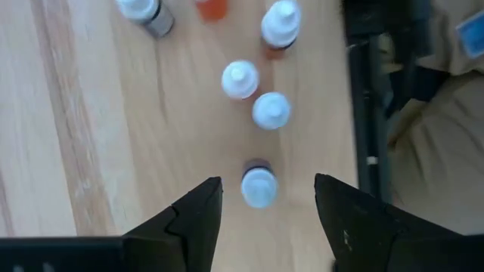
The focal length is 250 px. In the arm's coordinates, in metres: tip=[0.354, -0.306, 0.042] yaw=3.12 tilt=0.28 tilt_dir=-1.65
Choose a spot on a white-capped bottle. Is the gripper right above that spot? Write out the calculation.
White-capped bottle: pixel (259, 186)
Where the gripper would land: (265, 179)
Error right in the image ≈ -0.003 m
Error up in the image ≈ -0.003 m
Image right, in the arm's axes = (cos(yaw), sin(yaw)) = (cos(3.12), sin(3.12)) = (-1.000, 0.022)
Image up, in the arm's axes = (-sin(yaw), cos(yaw)) = (-0.022, -1.000)
Move = error right · image right + error up · image up = -0.003 · (-1.000, 0.022) + (-0.003) · (-0.022, -1.000) = (0.003, 0.003) m
Goal = tip + move = (0.354, -0.306) + (0.003, 0.003) = (0.357, -0.303) m
Length of the move = √(0.003² + 0.003²) = 0.004 m
Lined up (within 0.02 m)? 0.004 < 0.02, so yes
